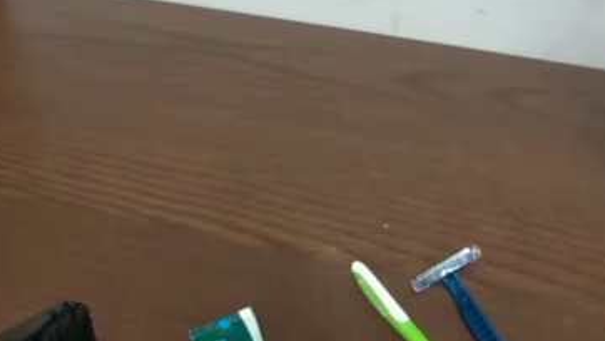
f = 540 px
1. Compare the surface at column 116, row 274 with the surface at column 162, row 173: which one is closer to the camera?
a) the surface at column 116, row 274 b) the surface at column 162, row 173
a) the surface at column 116, row 274
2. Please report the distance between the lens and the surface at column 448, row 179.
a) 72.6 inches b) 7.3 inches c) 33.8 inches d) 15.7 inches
d) 15.7 inches
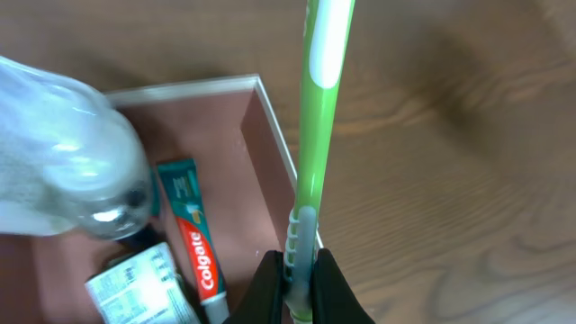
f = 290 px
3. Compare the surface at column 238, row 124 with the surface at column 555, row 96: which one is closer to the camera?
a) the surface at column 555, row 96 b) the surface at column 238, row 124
b) the surface at column 238, row 124
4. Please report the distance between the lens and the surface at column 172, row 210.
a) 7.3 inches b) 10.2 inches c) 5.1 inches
b) 10.2 inches
